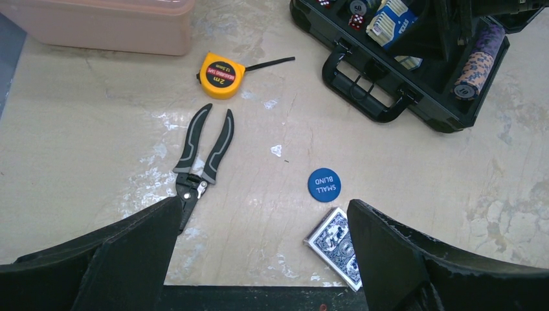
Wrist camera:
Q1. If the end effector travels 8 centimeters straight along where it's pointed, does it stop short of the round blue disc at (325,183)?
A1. yes

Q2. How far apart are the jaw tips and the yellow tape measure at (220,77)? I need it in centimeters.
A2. approximately 27.8 centimeters

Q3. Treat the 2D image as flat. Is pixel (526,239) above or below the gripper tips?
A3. below

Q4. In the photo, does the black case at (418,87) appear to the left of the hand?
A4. no

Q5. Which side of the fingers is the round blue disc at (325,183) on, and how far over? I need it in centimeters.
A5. right: 7.5 centimeters

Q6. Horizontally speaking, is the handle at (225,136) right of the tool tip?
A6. no

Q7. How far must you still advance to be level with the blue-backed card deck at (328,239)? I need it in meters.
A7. approximately 0.084 meters

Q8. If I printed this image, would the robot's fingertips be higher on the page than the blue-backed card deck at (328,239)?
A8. yes

